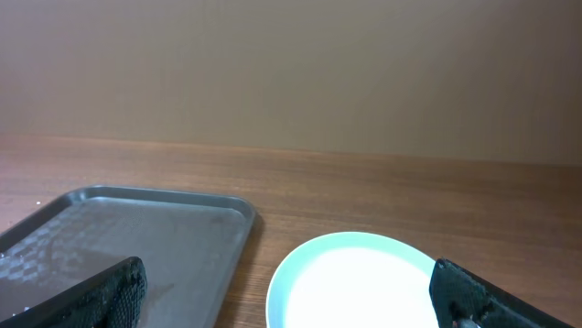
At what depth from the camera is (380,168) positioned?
55.6 cm

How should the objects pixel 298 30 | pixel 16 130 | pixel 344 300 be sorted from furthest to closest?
1. pixel 16 130
2. pixel 298 30
3. pixel 344 300

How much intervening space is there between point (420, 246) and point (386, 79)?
310mm

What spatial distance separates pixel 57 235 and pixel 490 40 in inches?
27.75

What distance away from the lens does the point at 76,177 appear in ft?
1.688

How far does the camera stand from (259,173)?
0.530 metres

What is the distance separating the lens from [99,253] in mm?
347

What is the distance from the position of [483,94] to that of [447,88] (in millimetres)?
64

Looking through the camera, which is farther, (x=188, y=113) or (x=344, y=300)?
(x=188, y=113)

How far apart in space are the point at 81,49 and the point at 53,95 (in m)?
0.142

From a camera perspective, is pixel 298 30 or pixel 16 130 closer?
pixel 298 30

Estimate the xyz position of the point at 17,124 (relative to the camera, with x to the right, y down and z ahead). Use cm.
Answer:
(-64.7, -9.4, 69.0)

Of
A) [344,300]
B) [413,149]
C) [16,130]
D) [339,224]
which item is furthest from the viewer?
[16,130]

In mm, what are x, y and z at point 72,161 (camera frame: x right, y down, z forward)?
(-425, -4, 570)

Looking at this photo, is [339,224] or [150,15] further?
[150,15]

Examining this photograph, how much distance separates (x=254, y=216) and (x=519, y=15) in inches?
20.37

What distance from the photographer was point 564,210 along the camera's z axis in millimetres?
441

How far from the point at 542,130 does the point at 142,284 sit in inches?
27.23

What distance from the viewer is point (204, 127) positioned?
24.94 inches

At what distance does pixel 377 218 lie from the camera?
41.7 cm

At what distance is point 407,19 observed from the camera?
0.492 meters

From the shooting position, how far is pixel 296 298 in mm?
290

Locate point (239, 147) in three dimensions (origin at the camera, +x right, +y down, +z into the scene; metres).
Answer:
(-0.110, -0.036, 0.634)
